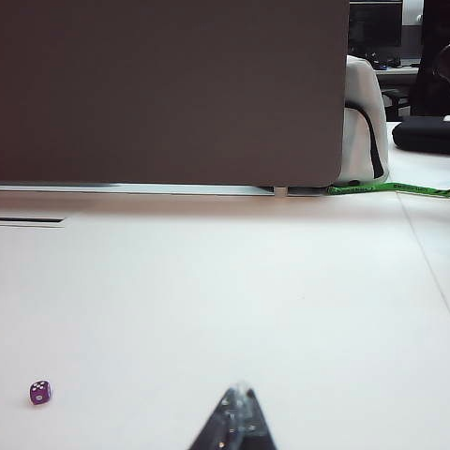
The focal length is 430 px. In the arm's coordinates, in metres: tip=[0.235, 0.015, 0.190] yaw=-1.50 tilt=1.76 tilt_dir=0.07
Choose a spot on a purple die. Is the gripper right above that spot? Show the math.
Purple die: at (40, 393)
Spot straight below the gripper: below the picture
Gap right in the picture ≈ -0.176 m
Gap up in the picture ≈ 0.174 m
Picture right, in the arm's axes = (cos(yaw), sin(yaw)) = (cos(-1.50), sin(-1.50)) = (0.071, -0.997)
Picture up, in the arm's axes = (-sin(yaw), cos(yaw)) = (0.997, 0.071)
Move = gap right * picture right + gap up * picture up = -0.176 * (0.071, -0.997) + 0.174 * (0.997, 0.071) = (0.161, 0.188) m
New position = tip + move = (0.235, 0.015) + (0.161, 0.188) = (0.396, 0.203) m
Length of the move = sqrt(0.161^2 + 0.188^2) = 0.248 m
Lined up (within 0.02 m)? 0.248 >= 0.02, so no
